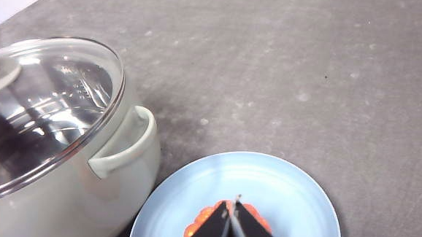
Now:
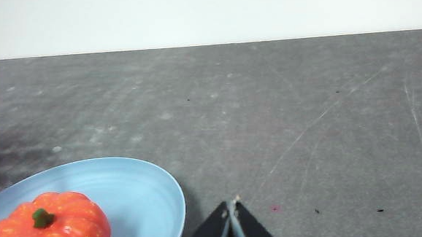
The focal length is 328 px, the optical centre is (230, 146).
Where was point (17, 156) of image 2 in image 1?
[170, 123]
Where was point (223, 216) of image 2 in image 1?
on the gripper
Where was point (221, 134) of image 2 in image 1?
[364, 134]
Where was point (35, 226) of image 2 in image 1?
out of view
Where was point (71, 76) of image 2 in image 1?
[203, 25]
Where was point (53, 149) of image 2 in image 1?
[200, 121]
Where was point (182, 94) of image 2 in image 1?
[318, 67]
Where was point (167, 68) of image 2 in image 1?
[300, 24]
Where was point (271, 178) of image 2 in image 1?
[420, 204]
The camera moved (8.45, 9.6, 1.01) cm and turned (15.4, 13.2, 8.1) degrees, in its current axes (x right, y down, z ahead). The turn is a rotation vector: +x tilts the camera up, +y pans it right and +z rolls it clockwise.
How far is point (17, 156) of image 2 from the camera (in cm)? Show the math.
Same point in image 1: (170, 123)
Lens distortion: small
Without the rotation = (170, 123) rotated by (-15.4, -13.2, -8.1) degrees = (88, 229)
Disparity in y = 229 - 156 = 73 px
Pixels from centre = 229 - 146 = 83 px
Depth = (focal length * move down - pixels from centre * move ahead) / disparity = (328 * 9.6 - 83 * 1.01) / 73 = (3148.8 - 83.83) / 73 = 3064.97 / 73 = 42.0 cm
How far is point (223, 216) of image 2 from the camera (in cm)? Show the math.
Same point in image 1: it moves with the camera, so can't triangulate
Depth ~ 11.1 cm
